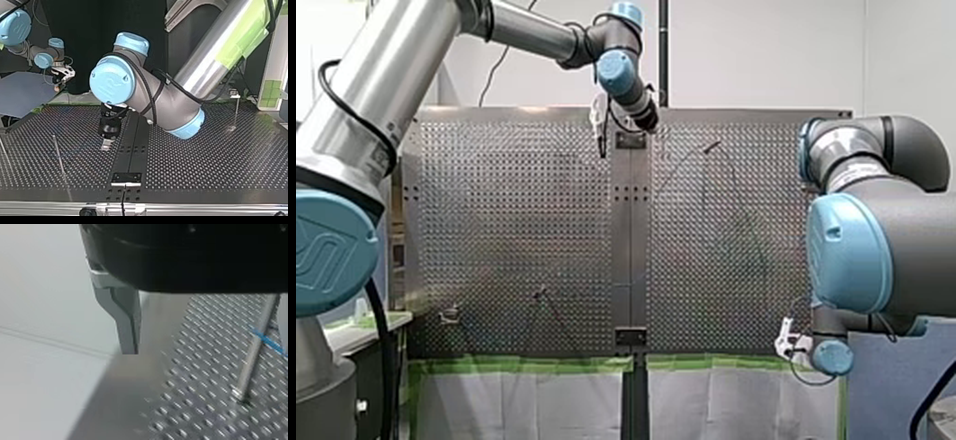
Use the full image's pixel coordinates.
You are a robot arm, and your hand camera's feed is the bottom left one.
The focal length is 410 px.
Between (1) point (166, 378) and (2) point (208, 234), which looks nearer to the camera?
(2) point (208, 234)

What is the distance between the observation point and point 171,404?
0.364 metres

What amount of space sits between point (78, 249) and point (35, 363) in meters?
0.437

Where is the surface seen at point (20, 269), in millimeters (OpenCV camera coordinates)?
(-422, -216, 1469)

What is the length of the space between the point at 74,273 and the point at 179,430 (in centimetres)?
115.8

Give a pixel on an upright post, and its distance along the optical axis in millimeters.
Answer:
(250,357), 366 millimeters

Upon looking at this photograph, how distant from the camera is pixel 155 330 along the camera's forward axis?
471mm

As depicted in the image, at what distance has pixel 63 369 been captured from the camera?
4.915 feet

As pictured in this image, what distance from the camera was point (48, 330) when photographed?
1.576m

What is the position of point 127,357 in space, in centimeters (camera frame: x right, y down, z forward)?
(-1.7, 2.6, 41.6)

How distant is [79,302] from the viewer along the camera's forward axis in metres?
1.484

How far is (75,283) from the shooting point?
4.745ft

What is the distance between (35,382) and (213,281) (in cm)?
140.0

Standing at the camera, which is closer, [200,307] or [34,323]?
[200,307]

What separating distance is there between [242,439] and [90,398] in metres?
0.132

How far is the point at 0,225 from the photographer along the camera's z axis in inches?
55.28

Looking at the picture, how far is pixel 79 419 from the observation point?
0.333 metres

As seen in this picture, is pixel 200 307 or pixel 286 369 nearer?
pixel 286 369
